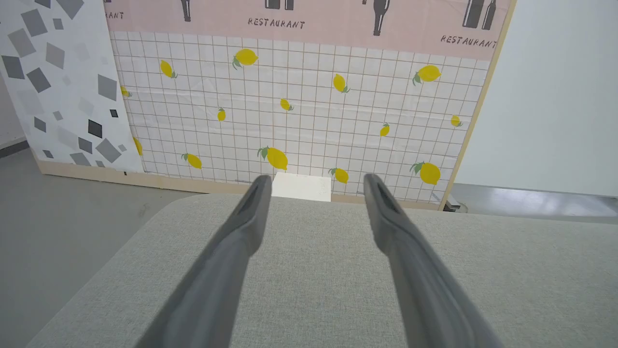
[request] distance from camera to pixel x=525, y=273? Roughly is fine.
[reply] 29 cm
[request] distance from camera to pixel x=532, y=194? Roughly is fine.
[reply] 112 cm
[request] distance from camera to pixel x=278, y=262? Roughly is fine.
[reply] 30 cm
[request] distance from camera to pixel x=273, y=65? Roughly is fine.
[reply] 78 cm
